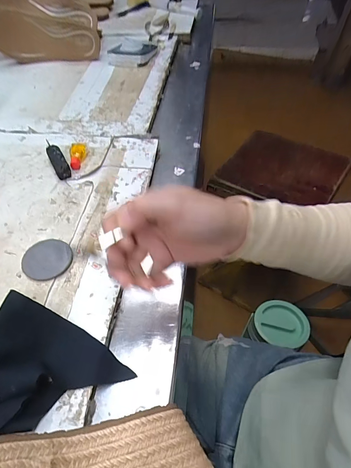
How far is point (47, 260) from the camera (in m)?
0.343
